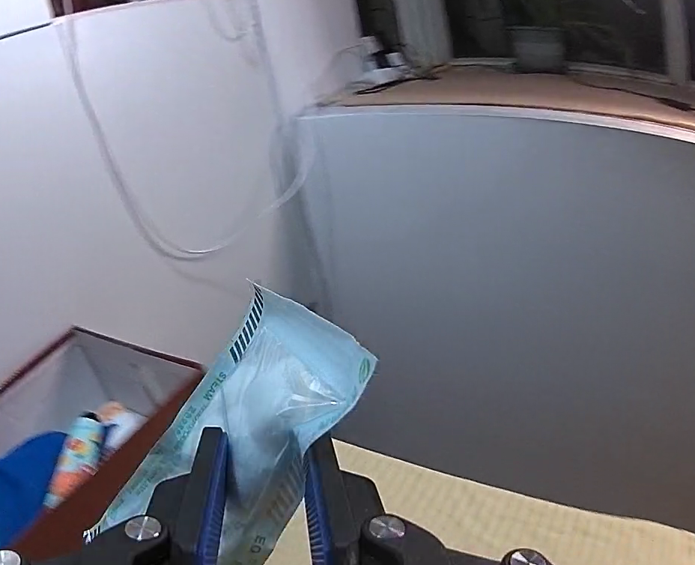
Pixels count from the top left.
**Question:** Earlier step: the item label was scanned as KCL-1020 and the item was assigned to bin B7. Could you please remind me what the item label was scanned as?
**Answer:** KCL-1020

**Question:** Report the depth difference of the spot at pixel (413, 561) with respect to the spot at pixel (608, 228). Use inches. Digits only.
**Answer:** -17.3

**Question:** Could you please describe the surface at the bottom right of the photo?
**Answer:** It is a pale yellow surface in front of a plain grey wall.

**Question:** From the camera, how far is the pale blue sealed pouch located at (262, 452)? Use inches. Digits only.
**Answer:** 4.7

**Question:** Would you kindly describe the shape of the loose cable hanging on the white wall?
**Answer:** The cable hangs in a long, curved U-shaped loop.

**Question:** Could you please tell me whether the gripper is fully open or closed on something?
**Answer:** Closed on something

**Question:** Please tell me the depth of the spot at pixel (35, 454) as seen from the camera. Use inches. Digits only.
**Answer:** 11.5

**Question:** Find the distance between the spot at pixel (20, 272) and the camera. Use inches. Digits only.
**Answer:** 13.7

